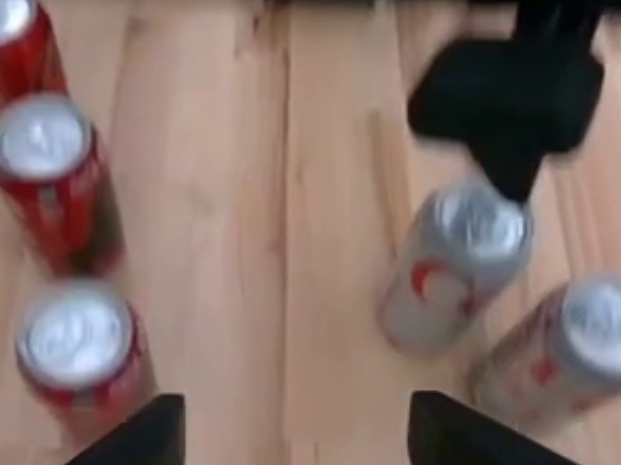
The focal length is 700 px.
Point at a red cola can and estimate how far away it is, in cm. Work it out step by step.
Pixel: (86, 370)
Edge pixels: (36, 393), (137, 318)
Span in the image = sqrt((137 - 36)^2 + (393 - 318)^2) = 126 px
True span ≈ 5.9 cm
Distance from the camera = focal length * true span / span in the image = 700 * 5.9 / 126 = 32.8 cm
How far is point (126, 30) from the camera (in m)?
0.579
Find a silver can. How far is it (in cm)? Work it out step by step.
Pixel: (579, 355)
Edge pixels: (541, 303), (592, 406)
Span in the image = sqrt((592 - 541)^2 + (406 - 303)^2) = 115 px
True span ≈ 5.8 cm
Distance from the camera = focal length * true span / span in the image = 700 * 5.8 / 115 = 35.3 cm
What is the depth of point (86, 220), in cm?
41.1
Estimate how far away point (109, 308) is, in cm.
33.9
